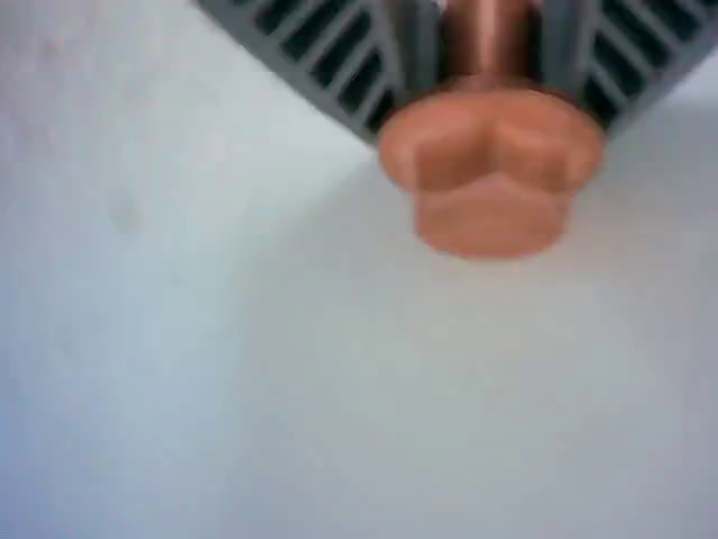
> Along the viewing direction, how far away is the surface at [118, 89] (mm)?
102 mm
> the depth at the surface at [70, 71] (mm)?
100 mm
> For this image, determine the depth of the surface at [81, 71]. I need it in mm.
100 mm
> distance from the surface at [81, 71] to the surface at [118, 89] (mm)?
7 mm
